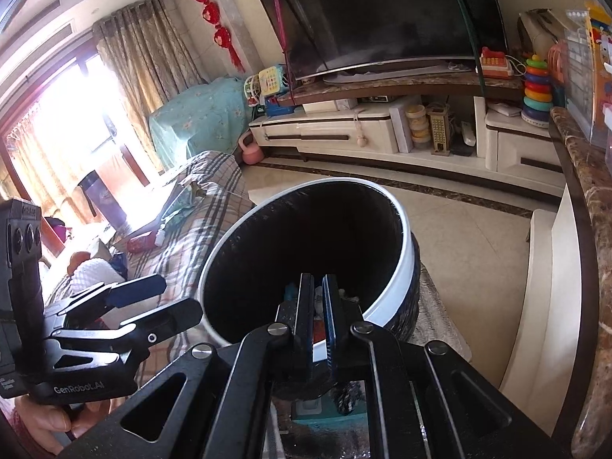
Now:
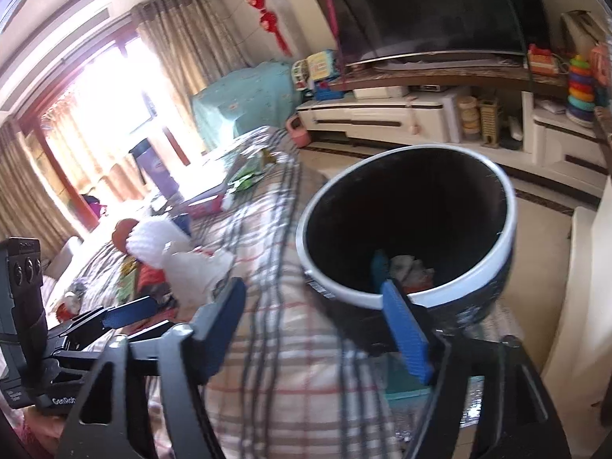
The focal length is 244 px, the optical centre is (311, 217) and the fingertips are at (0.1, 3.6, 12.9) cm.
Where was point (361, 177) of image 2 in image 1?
[269, 215]
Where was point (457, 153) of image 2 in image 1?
[363, 187]
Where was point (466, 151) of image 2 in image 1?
[372, 184]
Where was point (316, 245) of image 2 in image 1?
[218, 288]
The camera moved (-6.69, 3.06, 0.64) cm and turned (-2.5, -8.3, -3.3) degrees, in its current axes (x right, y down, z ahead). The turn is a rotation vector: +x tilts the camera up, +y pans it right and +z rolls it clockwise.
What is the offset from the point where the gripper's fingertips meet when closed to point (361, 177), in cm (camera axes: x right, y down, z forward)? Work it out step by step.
Same point in image 1: (269, 215)
Lens distortion: small
Without the rotation = (269, 215) rotated by (2.5, 8.3, 3.3) degrees = (305, 203)
Disparity in x = 305 - 361 = -56 px
Pixels from centre = 305 - 311 = -6 px
Depth = (focal length × move right - pixels from centre × move ahead) / disparity = (244 × (-6.69) - (-6) × 0.64) / (-56) = (-1632.36 - (-3.84)) / (-56) = -1628.52 / (-56) = 29.1 cm
Right of the camera ≈ 6.1 cm
Down from the camera ≈ -5.0 cm
Offset = (right, down, depth) - fingertips = (6.1, -5.0, 29.1) - (0.1, 3.6, 12.9) = (6.0, -8.6, 16.2) cm
Is that point where the fingertips would close? no
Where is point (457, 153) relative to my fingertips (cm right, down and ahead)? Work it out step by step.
Same point in image 1: (363, 187)
Lens distortion: too large to triangulate
Depth ≈ 21.8 cm
Right of the camera ≈ 15.3 cm
Down from the camera ≈ -6.8 cm
Offset = (right, down, depth) - fingertips = (15.3, -6.8, 21.8) - (0.1, 3.6, 12.9) = (15.2, -10.4, 8.9) cm
Is that point where the fingertips would close? no
